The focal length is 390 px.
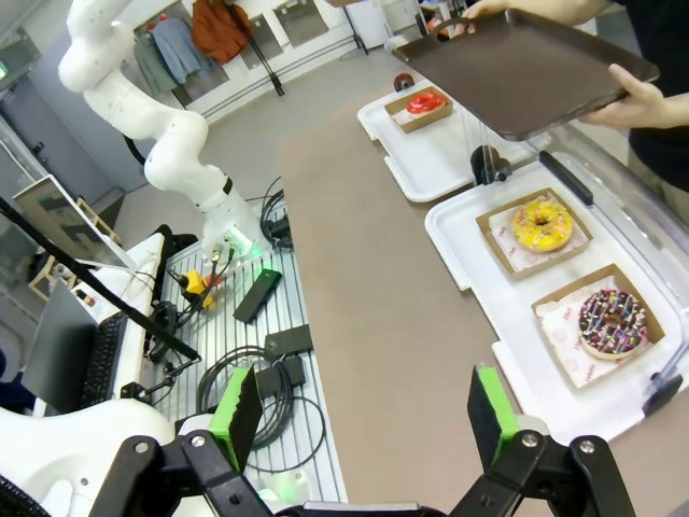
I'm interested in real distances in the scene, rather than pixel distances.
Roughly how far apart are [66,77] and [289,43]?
3622 millimetres

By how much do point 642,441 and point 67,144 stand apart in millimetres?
5101

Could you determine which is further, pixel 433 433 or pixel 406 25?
pixel 406 25

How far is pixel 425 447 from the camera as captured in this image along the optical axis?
1.446 feet

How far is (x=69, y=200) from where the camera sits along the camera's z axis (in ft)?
2.566

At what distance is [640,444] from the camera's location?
32.2cm

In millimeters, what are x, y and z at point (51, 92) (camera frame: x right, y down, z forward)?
(-3297, -1957, 3142)

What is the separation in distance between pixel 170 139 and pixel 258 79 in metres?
3.522

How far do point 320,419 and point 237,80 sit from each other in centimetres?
403.9

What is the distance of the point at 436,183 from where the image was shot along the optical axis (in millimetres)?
719

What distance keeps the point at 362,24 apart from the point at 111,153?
3.147m

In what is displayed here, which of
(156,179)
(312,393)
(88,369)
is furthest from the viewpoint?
(88,369)

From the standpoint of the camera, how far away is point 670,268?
41.7cm

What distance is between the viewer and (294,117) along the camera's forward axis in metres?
3.163

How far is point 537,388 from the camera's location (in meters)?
0.421

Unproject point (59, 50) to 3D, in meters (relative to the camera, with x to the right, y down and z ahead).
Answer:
(-3.040, -2.305, 2.854)

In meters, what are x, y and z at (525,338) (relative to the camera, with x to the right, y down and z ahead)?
(0.235, 0.093, 0.468)

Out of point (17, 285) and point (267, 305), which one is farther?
point (17, 285)

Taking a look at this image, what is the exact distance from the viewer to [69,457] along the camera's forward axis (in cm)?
28.4

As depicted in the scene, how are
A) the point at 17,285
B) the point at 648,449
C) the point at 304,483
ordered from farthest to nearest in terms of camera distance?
the point at 17,285
the point at 304,483
the point at 648,449

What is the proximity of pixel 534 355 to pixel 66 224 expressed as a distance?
116.5cm

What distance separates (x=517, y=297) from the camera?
509 mm

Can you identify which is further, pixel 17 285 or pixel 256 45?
pixel 256 45
